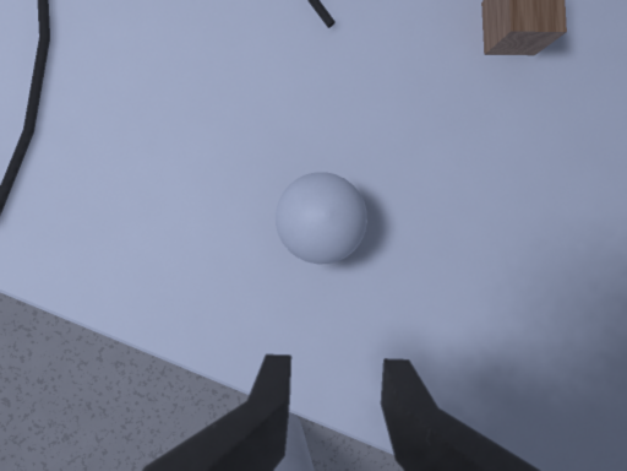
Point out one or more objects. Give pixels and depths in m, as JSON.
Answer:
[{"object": "ball", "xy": [321, 217], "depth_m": 0.236}, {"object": "cube", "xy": [522, 26], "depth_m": 0.268}]

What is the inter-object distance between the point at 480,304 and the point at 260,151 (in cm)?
15.2

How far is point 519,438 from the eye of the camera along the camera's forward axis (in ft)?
0.951

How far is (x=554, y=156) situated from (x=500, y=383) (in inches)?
5.36

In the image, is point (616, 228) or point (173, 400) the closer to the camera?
point (616, 228)

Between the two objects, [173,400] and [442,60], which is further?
[173,400]

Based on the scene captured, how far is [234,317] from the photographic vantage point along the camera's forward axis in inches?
10.82

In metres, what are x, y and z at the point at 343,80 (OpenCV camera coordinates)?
(0.017, -0.088, 0.288)

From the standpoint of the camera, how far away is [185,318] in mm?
272

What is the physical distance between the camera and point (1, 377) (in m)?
0.975

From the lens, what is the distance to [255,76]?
28.2 cm

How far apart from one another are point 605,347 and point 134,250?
275mm

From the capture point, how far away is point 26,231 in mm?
265

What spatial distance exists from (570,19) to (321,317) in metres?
0.232

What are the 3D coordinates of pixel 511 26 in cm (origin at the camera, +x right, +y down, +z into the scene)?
(10.4, -11.0, 26.7)

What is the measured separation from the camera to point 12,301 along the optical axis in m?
0.984

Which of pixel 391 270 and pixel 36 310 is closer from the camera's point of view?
pixel 391 270

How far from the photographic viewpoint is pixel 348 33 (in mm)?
289
